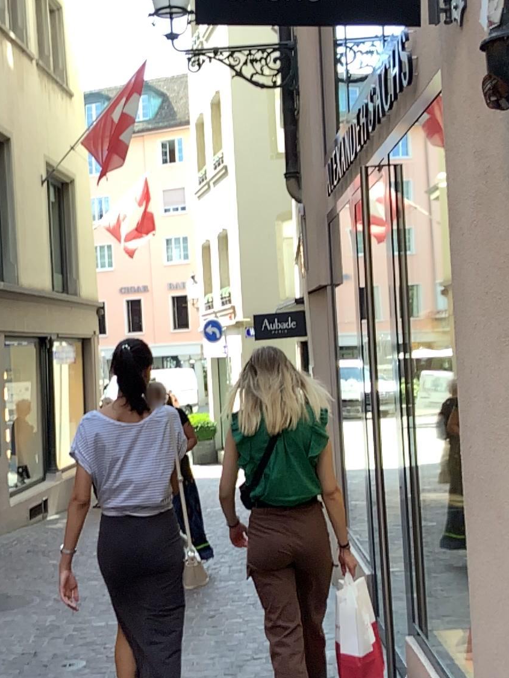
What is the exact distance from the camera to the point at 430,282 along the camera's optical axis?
14.3 ft

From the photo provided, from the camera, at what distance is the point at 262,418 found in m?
3.76

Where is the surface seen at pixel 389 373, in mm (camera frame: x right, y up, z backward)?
(631, -161, -4557)

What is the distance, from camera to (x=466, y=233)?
2960mm

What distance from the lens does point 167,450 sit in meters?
3.72

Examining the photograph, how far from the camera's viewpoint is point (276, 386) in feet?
12.3

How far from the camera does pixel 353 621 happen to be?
3766 mm

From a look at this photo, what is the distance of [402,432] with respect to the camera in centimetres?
454

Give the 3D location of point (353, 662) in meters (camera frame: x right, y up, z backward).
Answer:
(0.38, -1.25, -3.74)

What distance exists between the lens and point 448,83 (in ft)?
10.3

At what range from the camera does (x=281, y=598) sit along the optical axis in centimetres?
367

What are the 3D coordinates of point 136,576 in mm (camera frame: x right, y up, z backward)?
(-460, -927, -3714)
